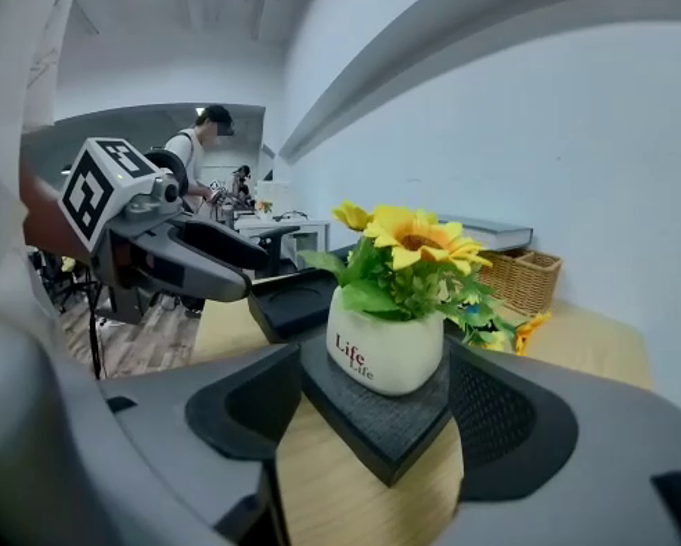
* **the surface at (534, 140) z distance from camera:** 0.265 metres
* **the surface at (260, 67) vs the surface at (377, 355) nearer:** the surface at (377, 355)
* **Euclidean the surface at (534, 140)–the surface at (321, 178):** 1.369 metres
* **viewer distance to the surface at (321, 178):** 1.443 metres
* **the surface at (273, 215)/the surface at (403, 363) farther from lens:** the surface at (273, 215)
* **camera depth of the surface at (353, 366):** 0.190 metres
